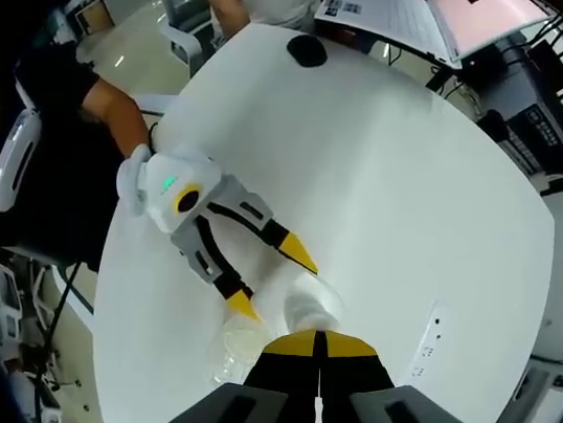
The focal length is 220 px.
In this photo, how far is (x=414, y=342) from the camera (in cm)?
26.6

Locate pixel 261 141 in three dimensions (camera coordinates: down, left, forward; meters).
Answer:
(-0.108, 0.034, 0.329)

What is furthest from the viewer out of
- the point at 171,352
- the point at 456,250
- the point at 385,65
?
the point at 385,65

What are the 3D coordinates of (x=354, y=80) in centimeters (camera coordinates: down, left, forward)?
(-26.8, -13.4, 36.4)

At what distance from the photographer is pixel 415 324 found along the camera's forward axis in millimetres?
273

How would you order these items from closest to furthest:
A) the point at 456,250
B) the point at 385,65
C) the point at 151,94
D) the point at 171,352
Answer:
the point at 171,352 < the point at 456,250 < the point at 385,65 < the point at 151,94

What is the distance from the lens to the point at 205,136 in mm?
329

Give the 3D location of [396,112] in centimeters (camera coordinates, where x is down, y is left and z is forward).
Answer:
(-19.9, -21.3, 35.1)

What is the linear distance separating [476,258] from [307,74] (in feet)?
1.622

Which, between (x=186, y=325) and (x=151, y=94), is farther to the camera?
(x=151, y=94)

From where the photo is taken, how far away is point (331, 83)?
359 millimetres

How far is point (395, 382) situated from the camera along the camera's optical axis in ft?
0.821

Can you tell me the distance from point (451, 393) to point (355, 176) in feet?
1.685

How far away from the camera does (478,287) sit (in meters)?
0.285

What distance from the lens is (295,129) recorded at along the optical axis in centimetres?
33.5

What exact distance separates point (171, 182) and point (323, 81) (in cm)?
34.2

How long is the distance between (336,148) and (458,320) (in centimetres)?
39.5

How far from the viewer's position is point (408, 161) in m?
0.330

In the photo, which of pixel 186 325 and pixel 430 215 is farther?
pixel 430 215

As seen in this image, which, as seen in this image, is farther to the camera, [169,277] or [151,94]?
[151,94]

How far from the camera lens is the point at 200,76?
1.176 ft

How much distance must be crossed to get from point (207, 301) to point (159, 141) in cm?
27.4

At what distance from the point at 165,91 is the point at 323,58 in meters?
0.547
